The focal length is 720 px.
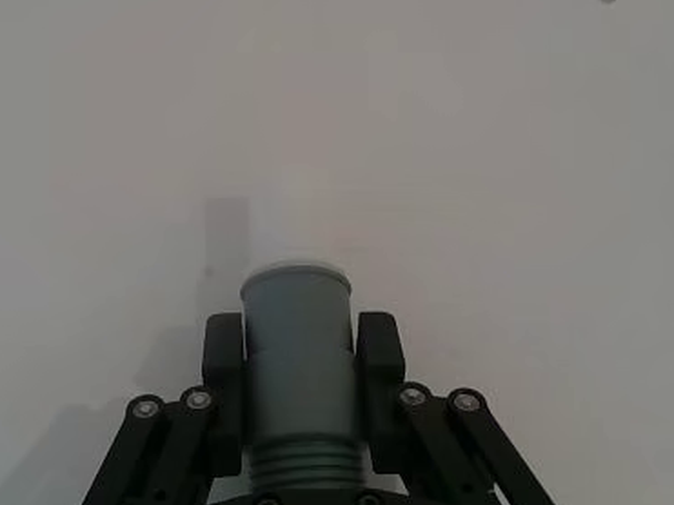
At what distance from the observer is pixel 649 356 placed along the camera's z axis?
7.66 inches

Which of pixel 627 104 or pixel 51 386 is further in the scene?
pixel 627 104

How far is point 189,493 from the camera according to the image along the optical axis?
13.2 centimetres

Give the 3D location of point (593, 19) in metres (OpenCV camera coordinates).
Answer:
(0.088, -0.080, 0.254)

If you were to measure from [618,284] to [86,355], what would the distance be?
0.14 metres

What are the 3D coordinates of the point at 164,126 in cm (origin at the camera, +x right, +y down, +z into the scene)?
(-4.9, -3.6, 19.9)

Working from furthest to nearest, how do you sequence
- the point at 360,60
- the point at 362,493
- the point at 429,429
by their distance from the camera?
the point at 360,60 → the point at 429,429 → the point at 362,493

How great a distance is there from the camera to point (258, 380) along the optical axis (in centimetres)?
15.3

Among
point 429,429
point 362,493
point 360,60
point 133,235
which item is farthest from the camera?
point 360,60

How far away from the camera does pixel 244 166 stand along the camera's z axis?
197 millimetres

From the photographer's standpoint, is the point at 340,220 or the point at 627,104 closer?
the point at 340,220

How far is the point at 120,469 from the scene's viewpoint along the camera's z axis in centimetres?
12.9

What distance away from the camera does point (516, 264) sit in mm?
199

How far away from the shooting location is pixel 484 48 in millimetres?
237

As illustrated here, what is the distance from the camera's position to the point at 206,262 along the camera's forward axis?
18.2cm

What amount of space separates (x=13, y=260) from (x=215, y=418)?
0.229 ft

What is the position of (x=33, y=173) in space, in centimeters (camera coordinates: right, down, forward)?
(-8.1, -2.1, 18.5)

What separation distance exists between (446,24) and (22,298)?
0.16m

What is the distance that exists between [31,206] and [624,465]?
0.16m

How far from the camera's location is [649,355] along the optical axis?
0.639 ft

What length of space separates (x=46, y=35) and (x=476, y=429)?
166 millimetres

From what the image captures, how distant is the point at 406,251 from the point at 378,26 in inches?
3.23
